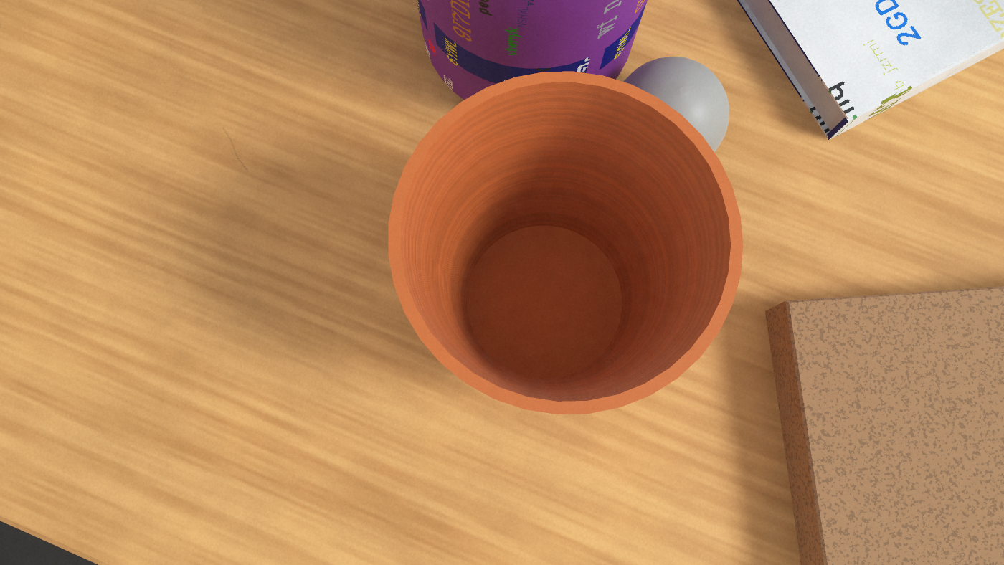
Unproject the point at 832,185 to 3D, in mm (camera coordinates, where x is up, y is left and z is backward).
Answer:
(36, -121, -289)

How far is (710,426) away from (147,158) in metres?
0.22

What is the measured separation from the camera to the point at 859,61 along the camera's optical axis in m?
0.28

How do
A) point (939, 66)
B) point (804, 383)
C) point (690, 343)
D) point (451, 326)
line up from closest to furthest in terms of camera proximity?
point (690, 343)
point (451, 326)
point (804, 383)
point (939, 66)

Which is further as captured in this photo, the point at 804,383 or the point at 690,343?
the point at 804,383

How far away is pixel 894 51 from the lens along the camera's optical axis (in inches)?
11.05

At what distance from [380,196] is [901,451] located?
0.19 m

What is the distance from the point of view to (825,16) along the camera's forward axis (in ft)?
0.93

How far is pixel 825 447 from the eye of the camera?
0.25 metres

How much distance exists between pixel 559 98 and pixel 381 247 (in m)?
0.10

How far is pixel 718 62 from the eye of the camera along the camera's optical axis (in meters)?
0.30

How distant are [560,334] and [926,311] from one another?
0.394 feet

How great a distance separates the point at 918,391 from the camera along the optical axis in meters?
0.25

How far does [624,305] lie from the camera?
272 mm

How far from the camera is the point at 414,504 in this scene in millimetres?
265

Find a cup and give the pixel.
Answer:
(565,242)

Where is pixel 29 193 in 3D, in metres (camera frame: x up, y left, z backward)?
(0.032, 0.172, -0.286)
